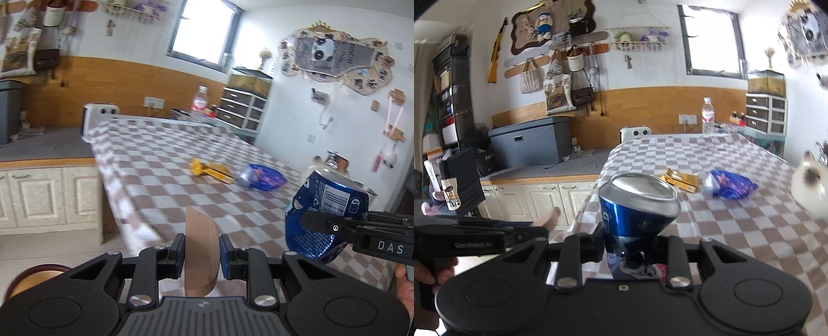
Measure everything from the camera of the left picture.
If I'm looking through this camera, how far away is the can near (328, 207)? 7.0 inches
How far into the scene is the crumpled blue-purple bag near (263, 177), counting from the camera? 19.8 inches
Is the yellow wrapper near (212, 173) located more distant from the camera compared to the surface at (321, 49)? Yes or no? no
how far away is the can near (328, 207) from the surface at (64, 247) 51.0 inches
The round dark-rimmed container near (33, 278) or the surface at (189, 52): which one is farther away from the camera? the surface at (189, 52)
what is distance of the surface at (371, 196) to the camera 17.3 inches
Work out how far the surface at (268, 94) is from the camera's viewpoint. 62.3 inches
